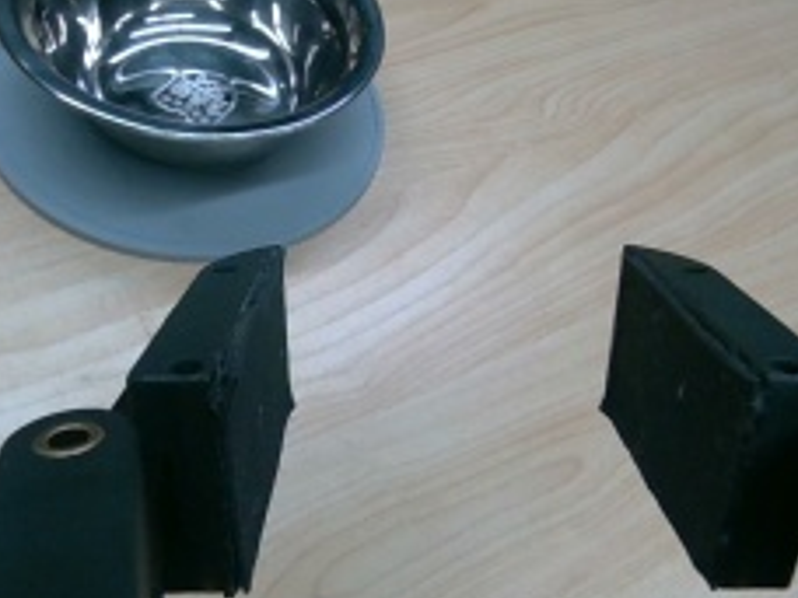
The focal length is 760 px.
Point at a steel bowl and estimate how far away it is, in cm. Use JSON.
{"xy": [190, 26], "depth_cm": 31.7}
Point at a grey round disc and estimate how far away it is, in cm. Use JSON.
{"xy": [152, 208], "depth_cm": 28.0}
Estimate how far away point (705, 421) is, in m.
0.087
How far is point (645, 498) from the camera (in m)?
0.269
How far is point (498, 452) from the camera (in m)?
0.265
